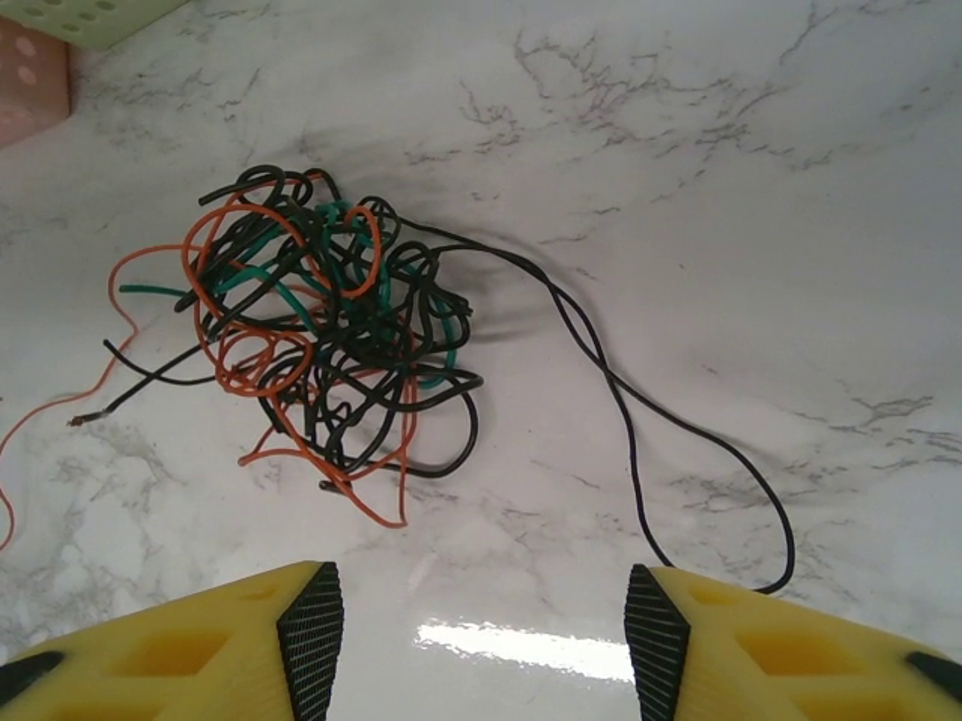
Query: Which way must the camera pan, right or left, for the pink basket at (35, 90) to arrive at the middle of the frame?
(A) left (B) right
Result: A
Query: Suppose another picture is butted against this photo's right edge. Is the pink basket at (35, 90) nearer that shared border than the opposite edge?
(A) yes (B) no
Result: B
